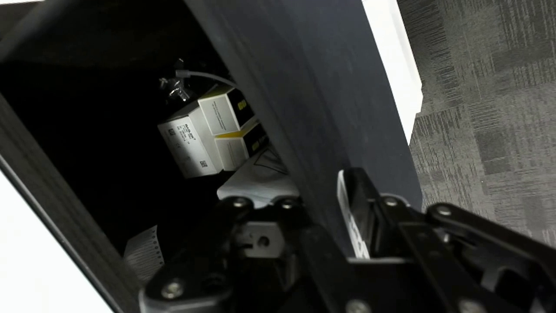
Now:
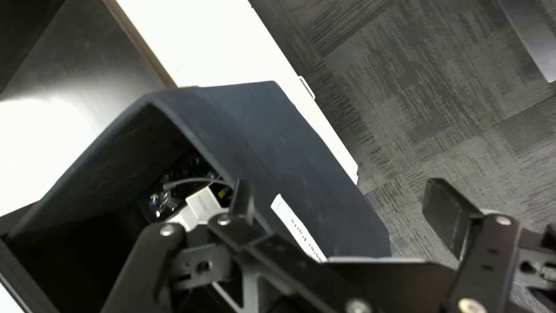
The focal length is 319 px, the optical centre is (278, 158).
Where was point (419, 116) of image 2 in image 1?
[517, 37]
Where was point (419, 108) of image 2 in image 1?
[522, 25]
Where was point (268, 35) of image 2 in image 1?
out of view
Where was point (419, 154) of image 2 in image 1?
[498, 84]
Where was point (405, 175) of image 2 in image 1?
[470, 106]
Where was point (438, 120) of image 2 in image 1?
[540, 46]
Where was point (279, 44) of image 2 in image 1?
out of view
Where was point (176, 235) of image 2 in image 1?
on the gripper
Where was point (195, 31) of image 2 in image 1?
out of view
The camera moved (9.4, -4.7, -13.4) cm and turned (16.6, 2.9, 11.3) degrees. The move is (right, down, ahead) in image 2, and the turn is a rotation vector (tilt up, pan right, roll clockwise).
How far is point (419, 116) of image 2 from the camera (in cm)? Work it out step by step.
Match in image 1: (517, 37)
Lens distortion: small
Corrected for the turn = (517, 37) rotated by (-16.6, -2.9, -11.3) degrees = (459, 99)
Parallax in x = 459 - 419 = 40 px
Pixels from centre = 459 - 278 = 181 px
Depth = (focal length * move right - pixels from centre * move ahead) / parallax = (319 * 9.4 - 181 * (-13.4)) / 40 = (2998.6 - (-2425.4)) / 40 = 5424 / 40 = 135.6 cm
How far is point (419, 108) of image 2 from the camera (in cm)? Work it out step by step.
Match in image 1: (522, 25)
Lens distortion: small
Corrected for the turn = (522, 25) rotated by (-16.6, -2.9, -11.3) degrees = (459, 89)
Parallax in x = 459 - 419 = 40 px
Pixels from centre = 459 - 278 = 181 px
Depth = (focal length * move right - pixels from centre * move ahead) / parallax = (319 * 9.4 - 181 * (-13.4)) / 40 = (2998.6 - (-2425.4)) / 40 = 5424 / 40 = 135.6 cm
